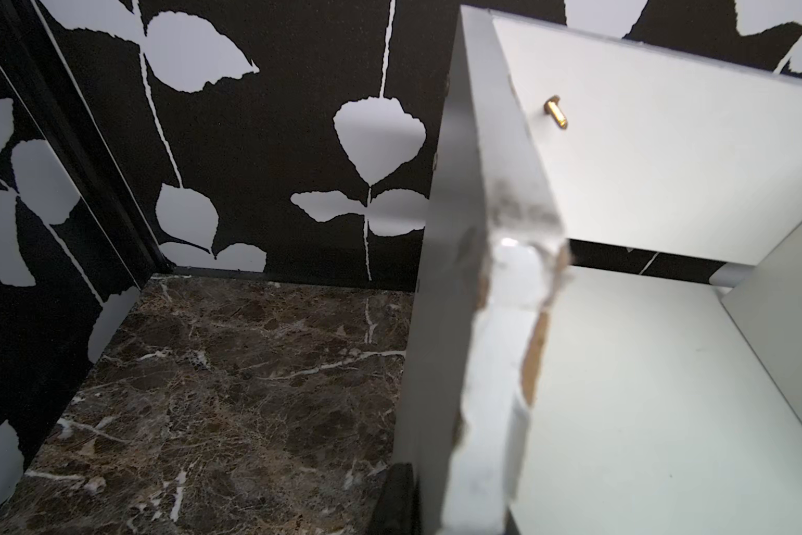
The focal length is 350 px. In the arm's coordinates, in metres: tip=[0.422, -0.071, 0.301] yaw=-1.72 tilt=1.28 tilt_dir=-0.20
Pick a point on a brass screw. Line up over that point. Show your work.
Brass screw: at (550, 104)
Going straight down, the gripper lands at: (443, 479)
Offset right in the image ≈ 0.031 m
Offset up in the image ≈ 0.109 m
Image right, in the arm's axes = (cos(yaw), sin(yaw)) = (cos(-1.72), sin(-1.72)) = (-0.149, -0.989)
Image up, in the arm's axes = (-sin(yaw), cos(yaw)) = (0.989, -0.149)
Move = offset right × image right + offset up × image up = 0.031 × (-0.149, -0.989) + 0.109 × (0.989, -0.149) = (0.103, -0.047) m
Goal = tip + move = (0.422, -0.071) + (0.103, -0.047) = (0.525, -0.118) m
Length of the move = √(0.103² + (-0.047)²) = 0.113 m
Lined up to begin with (within 0.02 m)? 0.113 ≥ 0.02, so no
